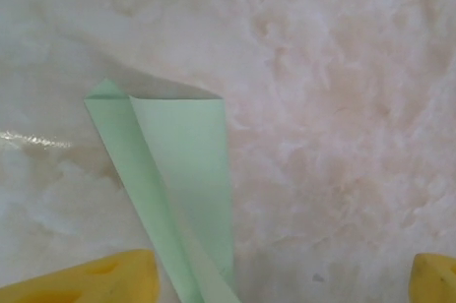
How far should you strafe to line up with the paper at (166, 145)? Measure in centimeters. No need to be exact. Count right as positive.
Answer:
-6
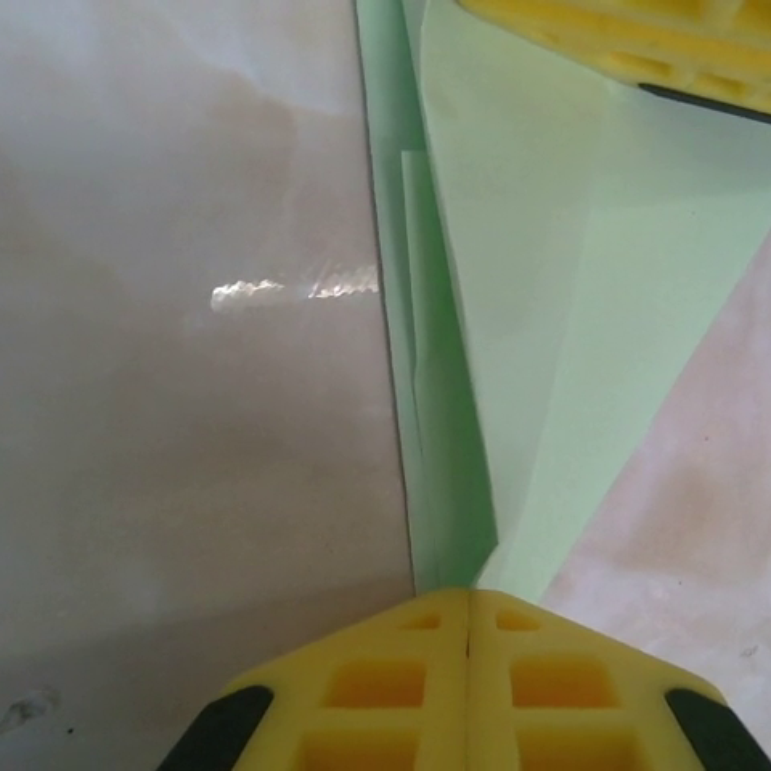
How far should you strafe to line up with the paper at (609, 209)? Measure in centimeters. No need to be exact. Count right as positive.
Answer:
2
